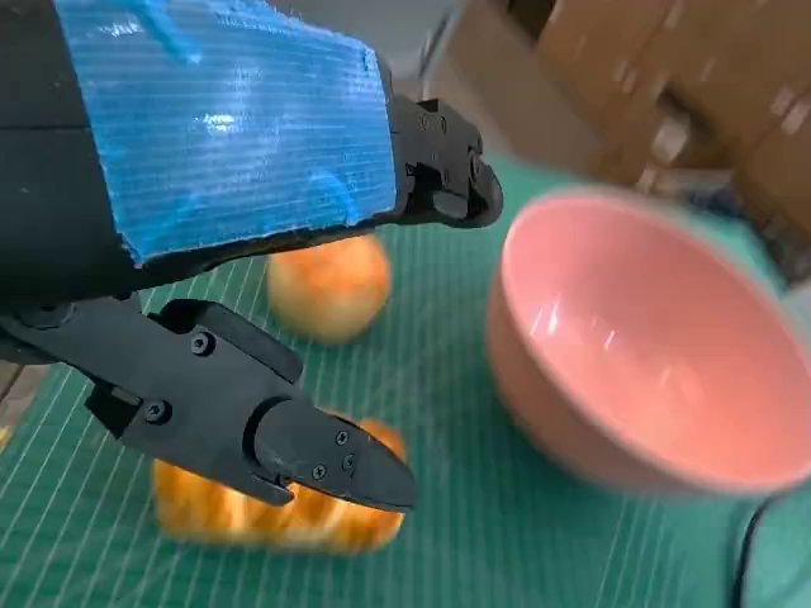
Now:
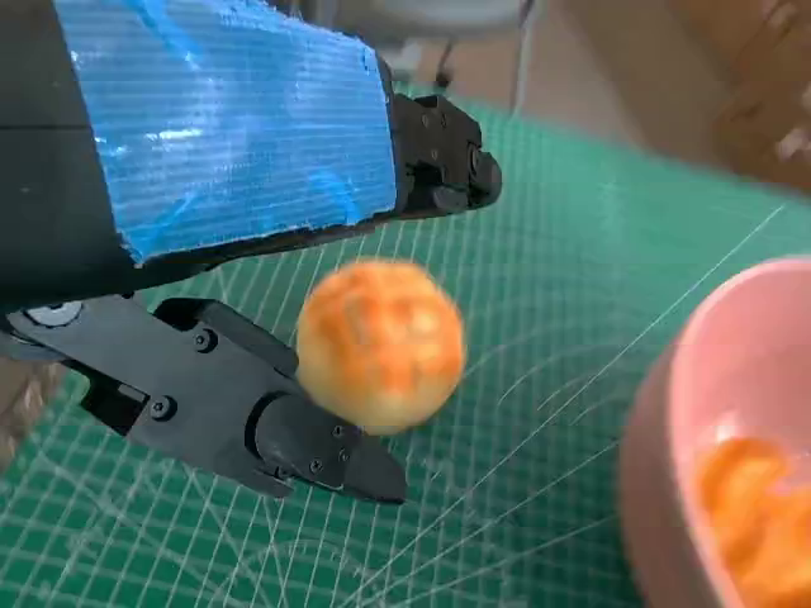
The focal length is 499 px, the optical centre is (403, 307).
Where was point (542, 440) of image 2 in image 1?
[449, 349]
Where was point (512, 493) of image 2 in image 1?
[430, 382]
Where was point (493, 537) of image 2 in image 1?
[418, 407]
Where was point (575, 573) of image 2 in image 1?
[477, 428]
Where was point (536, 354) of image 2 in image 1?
[441, 295]
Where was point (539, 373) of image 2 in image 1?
[444, 307]
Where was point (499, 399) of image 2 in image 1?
[417, 324]
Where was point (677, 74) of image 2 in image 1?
[556, 126]
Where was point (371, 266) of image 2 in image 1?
hidden
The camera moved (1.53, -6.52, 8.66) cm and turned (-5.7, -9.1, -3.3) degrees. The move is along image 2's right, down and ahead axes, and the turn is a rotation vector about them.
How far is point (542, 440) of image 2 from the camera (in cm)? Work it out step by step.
Same point in image 1: (449, 349)
Lens distortion: small
Corrected for the turn = (449, 349) rotated by (5.7, 9.1, 3.3) degrees = (529, 305)
Shift in y = 305 - 440 = -135 px
Pixels from centre = 305 - 307 = -2 px
Depth = (focal length · move down - pixels from centre · move ahead) / shift = (499 · (-6.52) - (-2) · 8.66) / (-135) = (-3253.48 - (-17.32)) / (-135) = -3236.16 / (-135) = 24.0 cm
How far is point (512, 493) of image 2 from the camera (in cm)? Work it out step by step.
Same point in image 1: (430, 382)
Lens distortion: small
Corrected for the turn = (430, 382) rotated by (5.7, 9.1, 3.3) degrees = (507, 337)
Shift in y = 337 - 493 = -156 px
Pixels from centre = 337 - 307 = 30 px
Depth = (focal length · move down - pixels from centre · move ahead) / shift = (499 · (-6.52) - 30 · 8.66) / (-156) = (-3253.48 - 259.8) / (-156) = -3513.28 / (-156) = 22.5 cm
